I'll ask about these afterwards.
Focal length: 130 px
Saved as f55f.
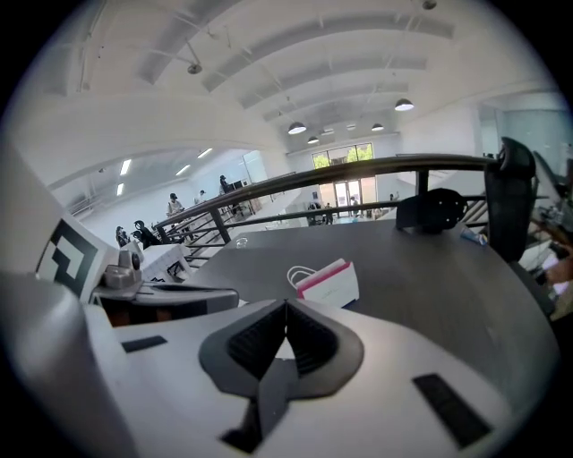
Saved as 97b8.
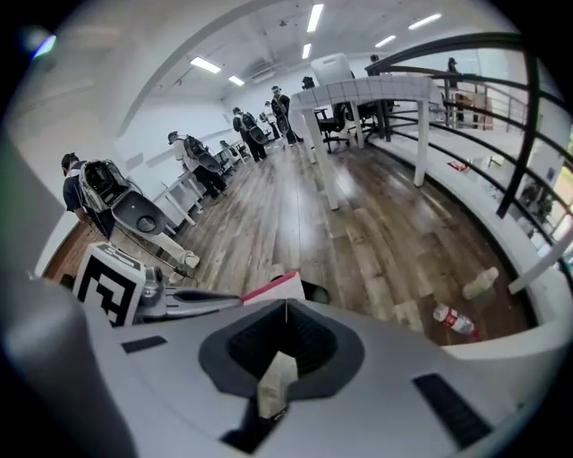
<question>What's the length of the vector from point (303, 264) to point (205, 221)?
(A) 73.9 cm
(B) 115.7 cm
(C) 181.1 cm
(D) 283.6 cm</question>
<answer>C</answer>
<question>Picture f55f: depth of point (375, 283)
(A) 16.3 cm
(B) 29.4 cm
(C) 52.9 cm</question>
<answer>B</answer>
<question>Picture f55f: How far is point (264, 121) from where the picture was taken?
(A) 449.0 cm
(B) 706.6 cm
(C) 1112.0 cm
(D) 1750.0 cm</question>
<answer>A</answer>
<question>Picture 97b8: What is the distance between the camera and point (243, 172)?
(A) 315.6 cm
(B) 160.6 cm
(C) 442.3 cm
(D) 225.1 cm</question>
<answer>A</answer>
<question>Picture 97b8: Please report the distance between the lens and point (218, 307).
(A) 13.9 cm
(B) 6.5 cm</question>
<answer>A</answer>
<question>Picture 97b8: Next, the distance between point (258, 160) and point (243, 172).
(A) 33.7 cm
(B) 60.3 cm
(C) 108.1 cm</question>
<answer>B</answer>
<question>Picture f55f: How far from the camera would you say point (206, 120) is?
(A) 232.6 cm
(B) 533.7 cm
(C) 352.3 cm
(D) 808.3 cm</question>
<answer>A</answer>
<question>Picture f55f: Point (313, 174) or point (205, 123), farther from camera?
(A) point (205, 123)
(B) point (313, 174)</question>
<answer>A</answer>
